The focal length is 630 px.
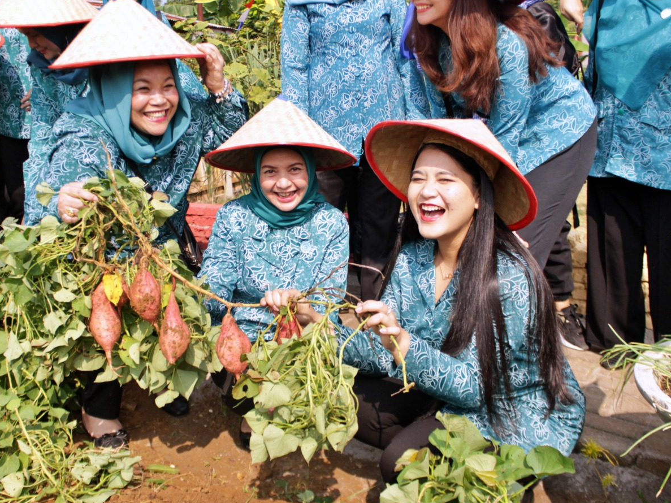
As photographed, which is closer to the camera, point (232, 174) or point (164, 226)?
point (164, 226)

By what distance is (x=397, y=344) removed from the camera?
1.77 m

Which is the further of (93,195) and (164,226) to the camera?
(164,226)

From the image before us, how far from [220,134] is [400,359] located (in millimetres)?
1530

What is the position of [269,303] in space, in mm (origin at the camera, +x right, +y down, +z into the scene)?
(-198, 156, 1876)

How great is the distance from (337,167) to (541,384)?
1242 millimetres

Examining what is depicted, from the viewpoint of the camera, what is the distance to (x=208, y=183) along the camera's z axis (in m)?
5.76

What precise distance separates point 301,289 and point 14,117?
78.2 inches

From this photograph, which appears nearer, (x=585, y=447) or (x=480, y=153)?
(x=480, y=153)

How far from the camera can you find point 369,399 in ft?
7.21

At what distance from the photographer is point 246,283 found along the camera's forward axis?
2480 millimetres

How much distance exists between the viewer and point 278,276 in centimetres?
246

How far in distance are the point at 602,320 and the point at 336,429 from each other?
202cm

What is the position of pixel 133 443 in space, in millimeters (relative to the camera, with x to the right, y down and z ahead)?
(-800, 761, 2447)

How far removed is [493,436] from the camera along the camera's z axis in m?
1.96

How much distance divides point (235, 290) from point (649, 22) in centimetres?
198

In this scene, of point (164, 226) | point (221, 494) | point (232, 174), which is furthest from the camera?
point (232, 174)

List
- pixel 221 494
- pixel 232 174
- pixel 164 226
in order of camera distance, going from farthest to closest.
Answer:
pixel 232 174 → pixel 164 226 → pixel 221 494

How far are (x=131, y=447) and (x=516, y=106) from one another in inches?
77.7

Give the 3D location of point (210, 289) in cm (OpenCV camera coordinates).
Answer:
(-47, 14, 233)

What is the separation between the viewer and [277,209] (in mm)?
2476

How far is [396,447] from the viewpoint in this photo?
1946 mm

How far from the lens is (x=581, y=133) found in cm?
259
